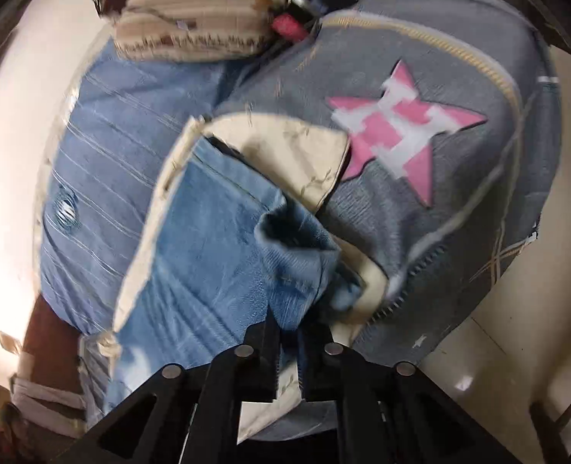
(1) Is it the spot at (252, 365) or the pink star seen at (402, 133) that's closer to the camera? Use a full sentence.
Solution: Between the spot at (252, 365) and the pink star seen at (402, 133), the lens is nearest to the spot at (252, 365).
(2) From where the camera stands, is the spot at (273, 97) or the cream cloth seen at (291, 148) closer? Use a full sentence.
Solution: Comparing how far the spot at (273, 97) and the cream cloth seen at (291, 148) are from the camera, the nearer is the cream cloth seen at (291, 148).
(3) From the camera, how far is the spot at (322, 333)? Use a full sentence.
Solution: The camera sees the spot at (322, 333) at a depth of 3.6 inches.
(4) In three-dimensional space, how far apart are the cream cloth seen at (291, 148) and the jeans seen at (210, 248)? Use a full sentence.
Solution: The cream cloth seen at (291, 148) and the jeans seen at (210, 248) are 3.6 inches apart.
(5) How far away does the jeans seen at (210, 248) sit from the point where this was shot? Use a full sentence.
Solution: Measured from the camera, the jeans seen at (210, 248) is 6.7 inches away.
